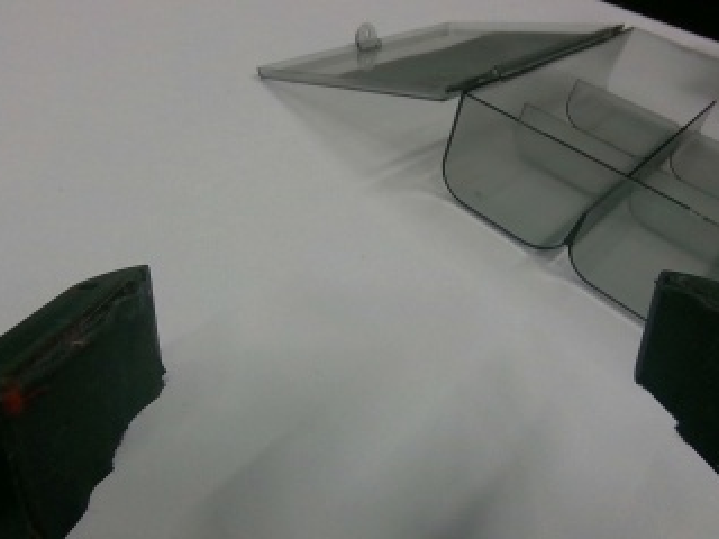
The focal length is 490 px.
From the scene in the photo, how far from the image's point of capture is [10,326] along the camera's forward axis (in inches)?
5.36

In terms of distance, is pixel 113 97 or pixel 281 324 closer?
pixel 281 324

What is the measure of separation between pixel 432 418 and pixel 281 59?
0.764ft

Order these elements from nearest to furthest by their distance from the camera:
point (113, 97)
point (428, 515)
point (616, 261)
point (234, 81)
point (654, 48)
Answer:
point (428, 515) < point (616, 261) < point (113, 97) < point (234, 81) < point (654, 48)

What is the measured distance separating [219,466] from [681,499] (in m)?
0.12

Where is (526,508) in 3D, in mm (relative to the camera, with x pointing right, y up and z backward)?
(42, -60, -122)

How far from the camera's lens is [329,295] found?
0.16 metres

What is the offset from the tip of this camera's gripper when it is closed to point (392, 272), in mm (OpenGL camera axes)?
(3, 6, -60)

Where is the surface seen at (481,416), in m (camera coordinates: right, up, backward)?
(0.035, -0.042, -0.139)

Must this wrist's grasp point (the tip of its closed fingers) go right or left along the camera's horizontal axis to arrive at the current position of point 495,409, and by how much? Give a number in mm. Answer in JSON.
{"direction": "right", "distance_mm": 31}

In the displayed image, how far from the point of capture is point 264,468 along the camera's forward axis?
120mm

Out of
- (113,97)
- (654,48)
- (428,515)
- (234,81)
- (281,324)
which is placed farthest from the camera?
(654,48)

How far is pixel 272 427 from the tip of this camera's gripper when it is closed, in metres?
0.05

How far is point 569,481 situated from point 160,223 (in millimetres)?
153

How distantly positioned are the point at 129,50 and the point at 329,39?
0.402 feet

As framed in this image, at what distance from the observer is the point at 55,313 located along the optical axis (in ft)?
0.22

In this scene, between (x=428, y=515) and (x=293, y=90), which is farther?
(x=293, y=90)

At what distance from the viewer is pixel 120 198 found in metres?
0.18

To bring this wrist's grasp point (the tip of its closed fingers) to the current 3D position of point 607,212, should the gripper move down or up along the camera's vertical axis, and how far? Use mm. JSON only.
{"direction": "up", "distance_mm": 28}

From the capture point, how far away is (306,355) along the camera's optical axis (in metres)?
0.14

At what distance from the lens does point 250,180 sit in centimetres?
20.0

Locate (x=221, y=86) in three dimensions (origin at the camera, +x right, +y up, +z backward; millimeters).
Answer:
(-72, 95, -252)

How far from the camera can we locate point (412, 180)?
21.6 cm

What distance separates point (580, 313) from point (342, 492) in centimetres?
10.6

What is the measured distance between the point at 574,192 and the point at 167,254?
145 millimetres

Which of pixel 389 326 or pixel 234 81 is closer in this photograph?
pixel 389 326

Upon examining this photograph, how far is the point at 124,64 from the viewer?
256mm
